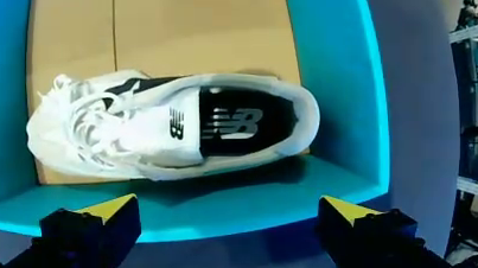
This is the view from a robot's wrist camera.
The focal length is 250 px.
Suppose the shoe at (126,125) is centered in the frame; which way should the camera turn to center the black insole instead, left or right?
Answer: Right
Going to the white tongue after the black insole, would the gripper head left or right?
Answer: Left
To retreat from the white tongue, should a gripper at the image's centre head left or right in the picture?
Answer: Right
